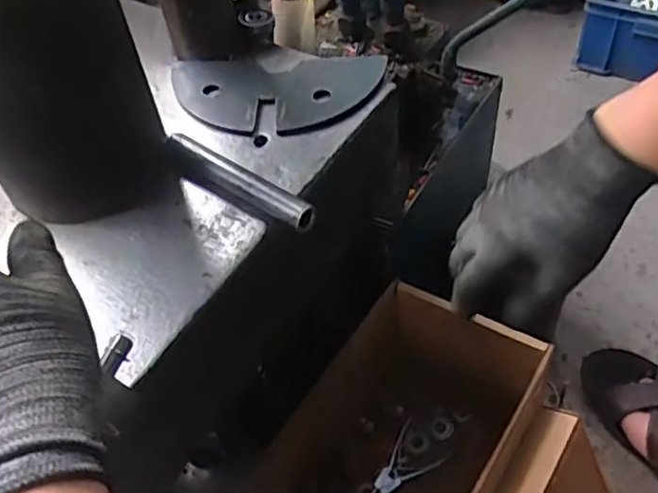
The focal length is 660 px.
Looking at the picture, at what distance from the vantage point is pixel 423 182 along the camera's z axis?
2.509 ft

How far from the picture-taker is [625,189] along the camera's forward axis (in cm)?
41.5

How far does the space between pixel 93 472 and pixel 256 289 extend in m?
0.504

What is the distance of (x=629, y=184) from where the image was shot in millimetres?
413

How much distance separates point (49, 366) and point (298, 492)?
0.522 meters

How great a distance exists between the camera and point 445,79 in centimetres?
73.5

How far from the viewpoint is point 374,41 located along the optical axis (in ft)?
2.481

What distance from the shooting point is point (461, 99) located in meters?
0.858

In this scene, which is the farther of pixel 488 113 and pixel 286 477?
pixel 488 113

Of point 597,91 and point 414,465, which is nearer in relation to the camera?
point 414,465

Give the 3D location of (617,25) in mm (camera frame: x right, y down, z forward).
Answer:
(522, -401, 1198)

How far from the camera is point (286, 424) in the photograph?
796 mm

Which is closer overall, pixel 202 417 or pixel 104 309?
pixel 104 309

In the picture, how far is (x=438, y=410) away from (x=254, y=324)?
0.829 feet

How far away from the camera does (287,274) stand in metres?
0.752

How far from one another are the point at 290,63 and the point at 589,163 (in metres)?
0.292

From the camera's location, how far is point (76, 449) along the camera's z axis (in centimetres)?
25.3

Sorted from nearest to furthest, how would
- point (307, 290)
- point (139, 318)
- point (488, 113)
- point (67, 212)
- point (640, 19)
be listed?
point (139, 318), point (67, 212), point (307, 290), point (488, 113), point (640, 19)

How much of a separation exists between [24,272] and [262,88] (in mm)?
312

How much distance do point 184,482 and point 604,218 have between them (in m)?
0.551

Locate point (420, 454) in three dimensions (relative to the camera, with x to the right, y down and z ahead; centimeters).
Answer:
(10.9, 24.9, 78.8)

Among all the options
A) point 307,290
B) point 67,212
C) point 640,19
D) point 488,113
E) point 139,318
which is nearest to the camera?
point 139,318

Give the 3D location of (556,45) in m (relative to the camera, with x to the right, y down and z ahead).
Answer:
(0.479, -0.422, 1.392)
